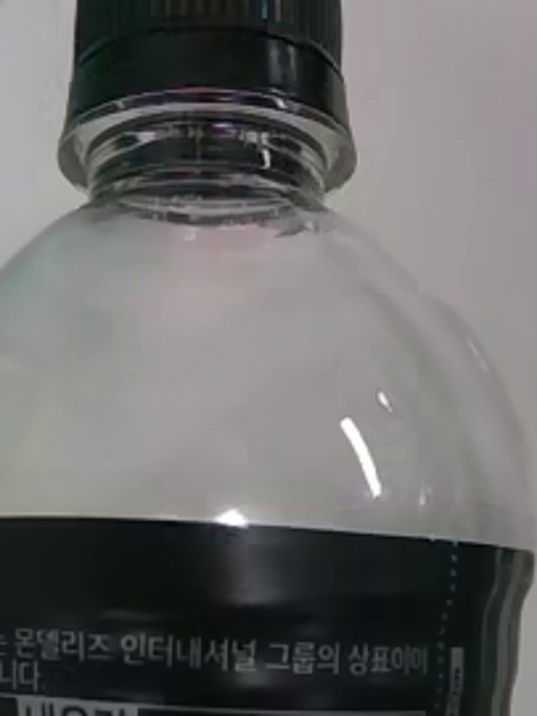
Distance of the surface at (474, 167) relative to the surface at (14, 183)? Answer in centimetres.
Approximately 11.8 centimetres.
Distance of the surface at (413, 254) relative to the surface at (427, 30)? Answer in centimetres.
Approximately 8.4 centimetres.
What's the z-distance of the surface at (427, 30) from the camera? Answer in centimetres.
Approximately 30.8 centimetres.
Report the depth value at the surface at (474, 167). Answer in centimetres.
Approximately 27.7 centimetres.
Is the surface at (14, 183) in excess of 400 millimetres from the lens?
No.
